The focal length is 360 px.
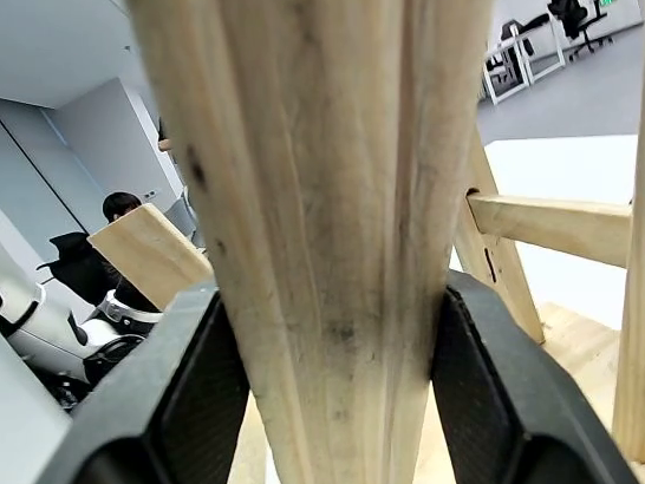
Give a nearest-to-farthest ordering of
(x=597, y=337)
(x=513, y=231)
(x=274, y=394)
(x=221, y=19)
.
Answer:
1. (x=221, y=19)
2. (x=274, y=394)
3. (x=513, y=231)
4. (x=597, y=337)

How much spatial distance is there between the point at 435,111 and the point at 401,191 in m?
0.013

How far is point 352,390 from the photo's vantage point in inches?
3.06

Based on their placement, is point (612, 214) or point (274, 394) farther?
point (612, 214)

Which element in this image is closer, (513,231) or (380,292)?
(380,292)

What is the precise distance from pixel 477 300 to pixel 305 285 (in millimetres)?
34

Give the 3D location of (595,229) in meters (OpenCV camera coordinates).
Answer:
(0.113, -0.005, 0.146)

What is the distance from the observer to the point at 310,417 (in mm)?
83

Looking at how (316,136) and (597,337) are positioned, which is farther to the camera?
(597,337)

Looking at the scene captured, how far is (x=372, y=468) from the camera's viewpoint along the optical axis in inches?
3.67

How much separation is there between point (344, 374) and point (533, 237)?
0.153 meters

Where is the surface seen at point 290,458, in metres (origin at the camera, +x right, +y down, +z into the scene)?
(-0.008, 0.057, 0.092)

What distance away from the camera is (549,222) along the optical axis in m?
0.169

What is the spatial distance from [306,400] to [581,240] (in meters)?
0.144

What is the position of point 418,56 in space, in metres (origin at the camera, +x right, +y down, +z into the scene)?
(0.014, -0.027, 0.053)

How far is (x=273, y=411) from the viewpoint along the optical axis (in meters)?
0.083

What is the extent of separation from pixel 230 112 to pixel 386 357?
5.5 centimetres

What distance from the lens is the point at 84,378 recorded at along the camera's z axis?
0.400 metres

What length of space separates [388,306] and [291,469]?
0.198ft

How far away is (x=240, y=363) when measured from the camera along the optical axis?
0.080m

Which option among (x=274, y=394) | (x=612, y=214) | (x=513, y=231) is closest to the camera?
(x=274, y=394)

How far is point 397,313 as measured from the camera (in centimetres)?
6.8

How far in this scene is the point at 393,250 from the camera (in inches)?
2.47
